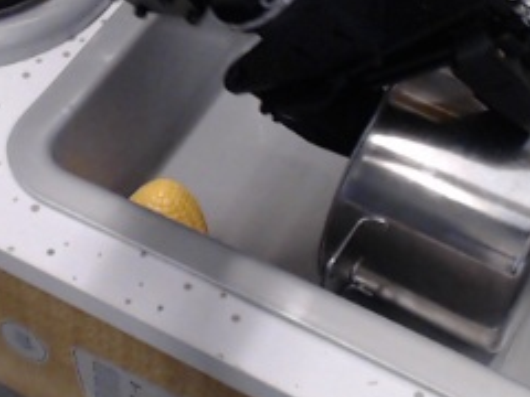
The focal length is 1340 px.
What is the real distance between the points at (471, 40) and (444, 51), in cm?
1.4
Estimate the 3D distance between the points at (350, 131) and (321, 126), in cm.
1.5
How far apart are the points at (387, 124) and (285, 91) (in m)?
0.052
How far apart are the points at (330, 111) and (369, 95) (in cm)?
3.2
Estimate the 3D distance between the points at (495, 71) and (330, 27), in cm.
5.4
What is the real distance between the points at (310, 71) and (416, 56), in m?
0.034
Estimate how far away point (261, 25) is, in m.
0.391
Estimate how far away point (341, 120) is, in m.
0.461
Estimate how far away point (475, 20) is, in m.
0.408
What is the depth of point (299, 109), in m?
0.451
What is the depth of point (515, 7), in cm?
40.9
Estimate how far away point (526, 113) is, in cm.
43.6
